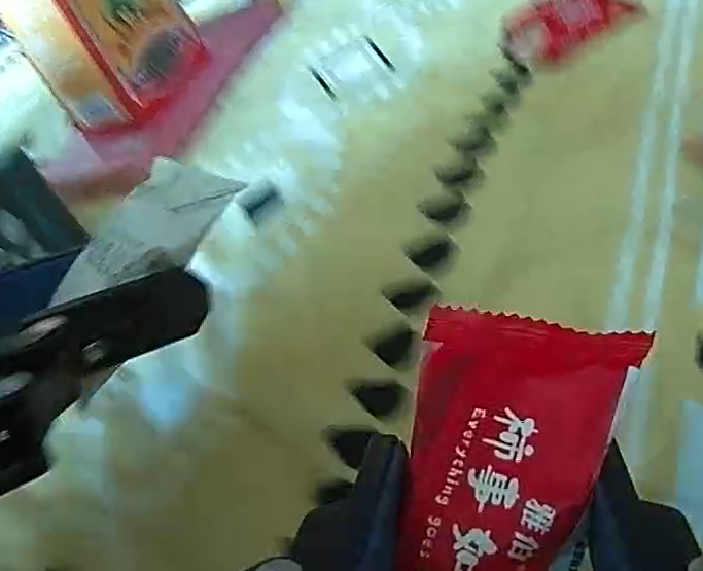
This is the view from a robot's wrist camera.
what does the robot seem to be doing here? picking up and moving small packets
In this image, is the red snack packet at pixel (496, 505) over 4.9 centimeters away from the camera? yes
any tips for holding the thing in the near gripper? grip gently, don't crush or tear the wrapper
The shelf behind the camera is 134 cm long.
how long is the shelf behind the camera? The shelf is 134 cm long.
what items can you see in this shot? red packets, grey packet, orange box, black grippers
